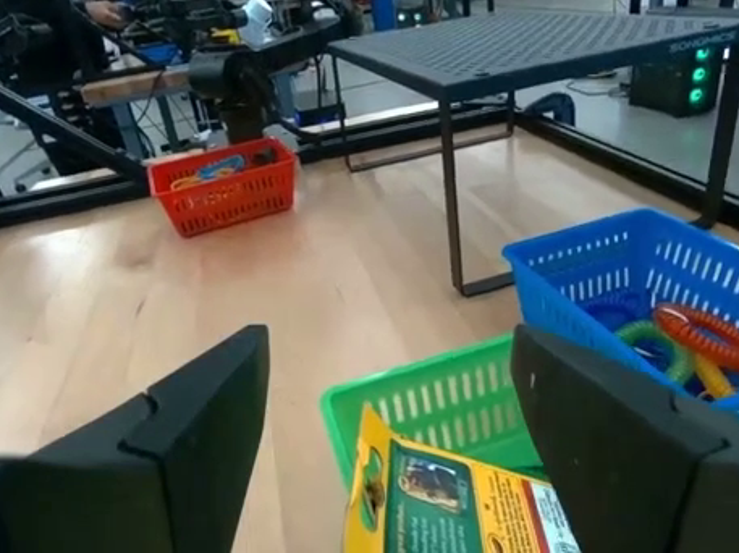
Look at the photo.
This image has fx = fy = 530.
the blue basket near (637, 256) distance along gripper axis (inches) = 9.1
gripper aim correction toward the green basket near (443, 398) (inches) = right 1.4 and down 3.8
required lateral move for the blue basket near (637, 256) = right
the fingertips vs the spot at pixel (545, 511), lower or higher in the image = higher
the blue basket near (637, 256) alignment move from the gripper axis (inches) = right 7.2 and down 2.6
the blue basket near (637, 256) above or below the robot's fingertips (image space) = above
